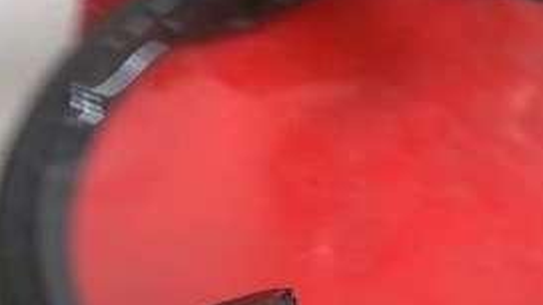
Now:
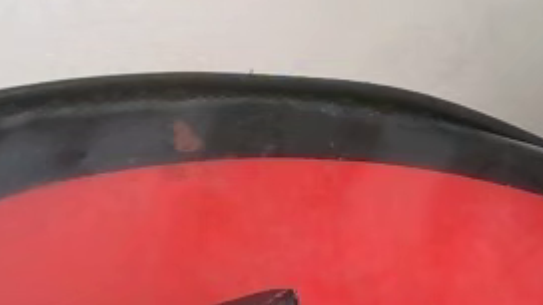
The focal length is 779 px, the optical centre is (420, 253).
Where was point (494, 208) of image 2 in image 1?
out of view
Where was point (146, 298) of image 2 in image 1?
[427, 99]
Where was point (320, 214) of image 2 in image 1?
[539, 88]
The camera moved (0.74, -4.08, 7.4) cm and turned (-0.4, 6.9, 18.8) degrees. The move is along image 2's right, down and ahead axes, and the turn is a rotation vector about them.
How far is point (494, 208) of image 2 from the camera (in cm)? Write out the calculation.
Same point in image 1: out of view, so can't triangulate
Depth ≈ 12.6 cm
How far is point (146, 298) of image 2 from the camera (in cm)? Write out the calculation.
Same point in image 1: (427, 99)
Lens distortion: small
With the camera's turn undone = (427, 99) rotated by (0.4, -6.9, -18.8) degrees = (283, 113)
Parallax in y = 113 - 298 = -185 px
Pixels from centre = 113 - 253 = -140 px
Depth = (focal length * move down - pixels from centre * move ahead) / parallax = (779 * (-4.08) - (-140) * 7.4) / (-185) = (-3178.32 - (-1036)) / (-185) = -2142.32 / (-185) = 11.6 cm
